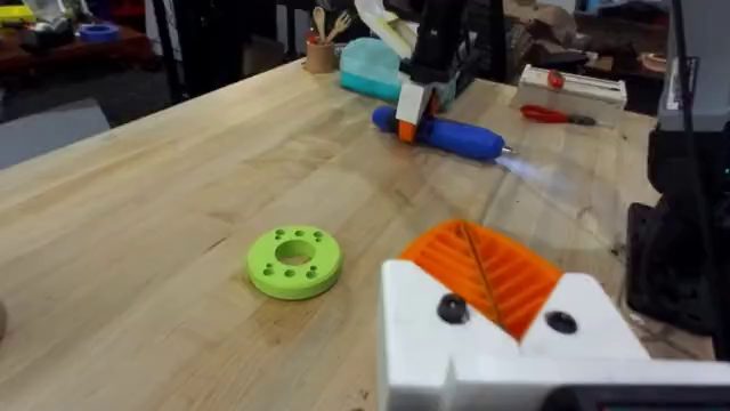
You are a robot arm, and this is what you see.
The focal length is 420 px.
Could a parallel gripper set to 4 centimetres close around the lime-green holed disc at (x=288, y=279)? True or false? false
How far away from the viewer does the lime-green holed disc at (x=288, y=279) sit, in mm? 364 millimetres
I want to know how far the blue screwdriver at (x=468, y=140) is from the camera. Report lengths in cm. 57.6 centimetres
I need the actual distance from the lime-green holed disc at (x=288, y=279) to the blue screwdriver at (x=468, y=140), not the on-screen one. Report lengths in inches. 13.3 inches
